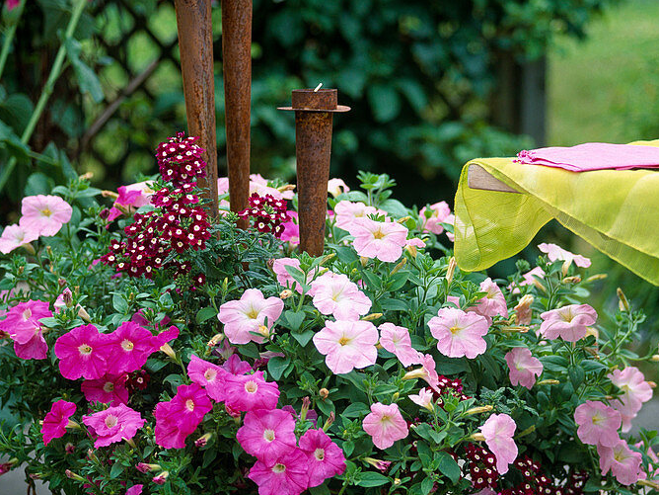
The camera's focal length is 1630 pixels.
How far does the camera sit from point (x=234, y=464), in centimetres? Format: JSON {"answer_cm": 165.7}
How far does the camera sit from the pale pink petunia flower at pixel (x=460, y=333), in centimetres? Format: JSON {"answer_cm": 161.3}
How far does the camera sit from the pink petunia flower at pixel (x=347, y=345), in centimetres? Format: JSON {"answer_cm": 156.5}
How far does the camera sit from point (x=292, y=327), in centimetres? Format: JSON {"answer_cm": 159.6}
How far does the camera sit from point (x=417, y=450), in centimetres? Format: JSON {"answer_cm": 158.1}
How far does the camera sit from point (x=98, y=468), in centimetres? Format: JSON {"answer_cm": 162.0}
